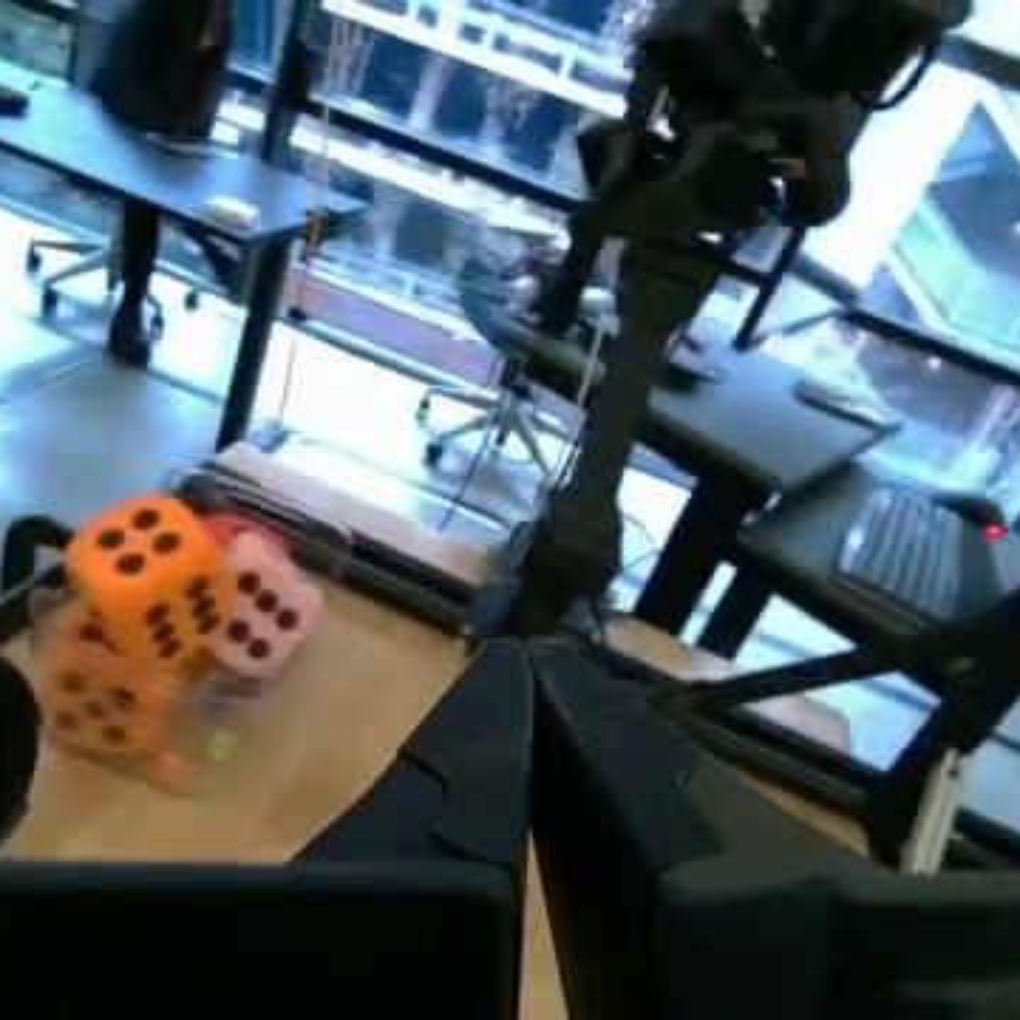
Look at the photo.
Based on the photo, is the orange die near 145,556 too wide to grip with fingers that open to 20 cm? Nope.
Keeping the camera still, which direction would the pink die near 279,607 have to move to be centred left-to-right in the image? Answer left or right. Right.
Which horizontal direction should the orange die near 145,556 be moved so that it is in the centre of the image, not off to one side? Right.
